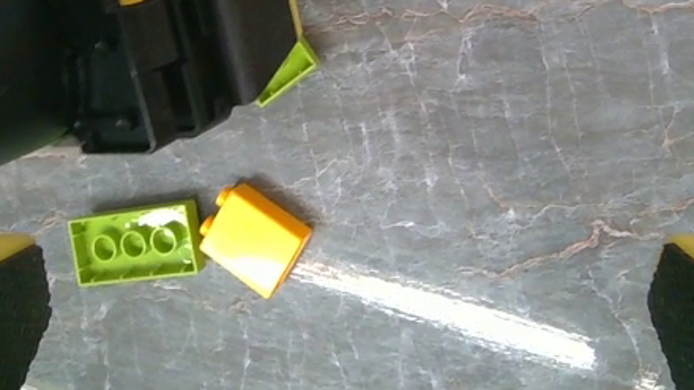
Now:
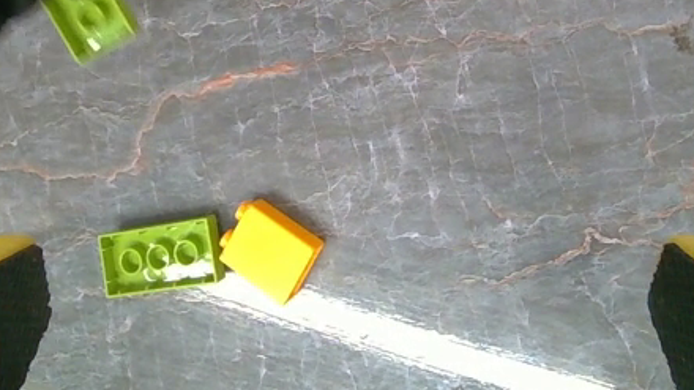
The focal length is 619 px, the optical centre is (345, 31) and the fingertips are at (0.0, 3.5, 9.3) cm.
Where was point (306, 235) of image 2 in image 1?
[292, 223]
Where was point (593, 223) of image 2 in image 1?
[603, 215]
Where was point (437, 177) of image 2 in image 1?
[435, 163]
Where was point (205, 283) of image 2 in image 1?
[185, 272]
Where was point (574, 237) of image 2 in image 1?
[582, 229]
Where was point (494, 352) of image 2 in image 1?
[492, 347]
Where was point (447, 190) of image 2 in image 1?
[445, 177]
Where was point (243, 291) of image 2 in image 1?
[225, 280]
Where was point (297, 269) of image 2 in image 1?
[283, 258]
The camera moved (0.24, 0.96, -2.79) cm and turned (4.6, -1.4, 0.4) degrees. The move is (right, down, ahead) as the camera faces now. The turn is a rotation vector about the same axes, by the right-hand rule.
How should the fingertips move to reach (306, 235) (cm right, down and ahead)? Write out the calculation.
In image 1: (292, 223)
Lens distortion: small
Corrected for the turn = (292, 223) rotated by (-4.6, 1.4, -0.4) degrees = (307, 279)
Shift in y = 279 − 235 = 44 px
Pixels from centre = 279 − 31 = 248 px
Depth = (focal length × move down − pixels from centre × move ahead) ÷ shift = (619 × 0.96 − 248 × (-2.79)) ÷ 44 = (594.24 − (-691.92)) ÷ 44 = 1286.16 ÷ 44 = 29.2 cm
Right of the camera = (x − centre x) × depth ÷ focal length = (306 − 345) × 29.2 ÷ 619 = -1.8 cm
Down from the camera = (y − centre y) × depth ÷ focal length = (235 − 31) × 29.2 ÷ 619 = 9.6 cm
From the fingertips = (right, down, depth) − fingertips = (-1.8, 9.6, 29.2) − (0.0, 3.5, 9.3) = (-1.8, 6.1, 19.9) cm
Between the fingers? no
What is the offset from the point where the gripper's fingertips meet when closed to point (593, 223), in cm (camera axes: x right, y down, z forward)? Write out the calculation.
In image 1: (603, 215)
Lens distortion: small
Corrected for the turn = (603, 215) rotated by (-4.6, 1.4, -0.4) degrees = (630, 271)
Shift in y = 271 − 223 = 48 px
Pixels from centre = 271 − 31 = 240 px
Depth = (focal length × move down − pixels from centre × move ahead) ÷ shift = (619 × 0.96 − 240 × (-2.79)) ÷ 48 = (594.24 − (-669.6)) ÷ 48 = 1263.84 ÷ 48 = 26.3 cm
Right of the camera = (x − centre x) × depth ÷ focal length = (593 − 345) × 26.3 ÷ 619 = 10.5 cm
Down from the camera = (y − centre y) × depth ÷ focal length = (223 − 31) × 26.3 ÷ 619 = 8.2 cm
From the fingertips = (right, down, depth) − fingertips = (10.5, 8.2, 26.3) − (0.0, 3.5, 9.3) = (10.5, 4.7, 17.0) cm
Between the fingers? no
